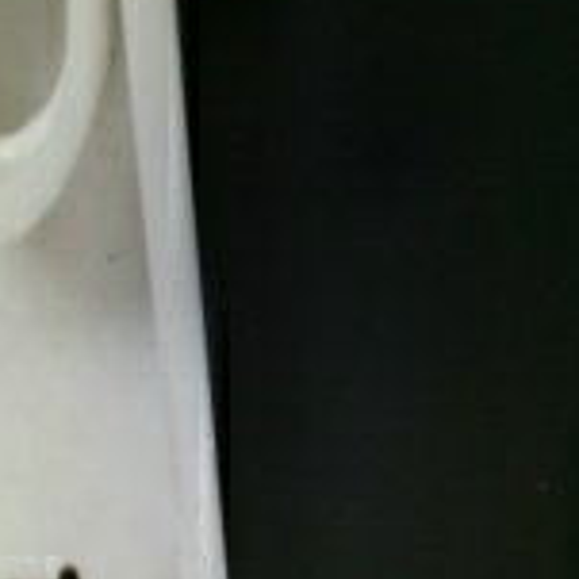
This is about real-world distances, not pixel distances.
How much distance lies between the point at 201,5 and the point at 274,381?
0.137ft

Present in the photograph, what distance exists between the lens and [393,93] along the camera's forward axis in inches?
4.40

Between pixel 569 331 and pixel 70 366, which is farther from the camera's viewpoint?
pixel 569 331

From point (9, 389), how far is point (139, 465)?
0.024 meters

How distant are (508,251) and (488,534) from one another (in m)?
0.037

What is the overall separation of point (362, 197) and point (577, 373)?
0.056m

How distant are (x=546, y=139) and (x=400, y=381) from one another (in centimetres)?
3.9

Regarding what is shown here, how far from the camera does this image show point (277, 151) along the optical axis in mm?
110

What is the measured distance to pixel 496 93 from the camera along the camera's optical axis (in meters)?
0.116

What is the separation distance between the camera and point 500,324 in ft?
0.412

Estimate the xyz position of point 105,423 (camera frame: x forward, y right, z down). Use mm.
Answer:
(111, -33, 14)

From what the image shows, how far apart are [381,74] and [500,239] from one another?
3.3 centimetres

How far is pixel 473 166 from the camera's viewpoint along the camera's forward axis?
0.387 ft

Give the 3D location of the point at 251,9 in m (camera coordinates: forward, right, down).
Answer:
(0.104, -0.007, -0.027)

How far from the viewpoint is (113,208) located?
0.104 metres

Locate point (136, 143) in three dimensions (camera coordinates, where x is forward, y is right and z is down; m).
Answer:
(0.103, -0.026, -0.014)

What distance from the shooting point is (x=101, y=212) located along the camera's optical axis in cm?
10.4

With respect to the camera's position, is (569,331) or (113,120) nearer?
(113,120)

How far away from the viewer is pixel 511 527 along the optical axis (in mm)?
136

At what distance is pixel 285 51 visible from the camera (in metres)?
0.107

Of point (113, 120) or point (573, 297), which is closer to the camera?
point (113, 120)
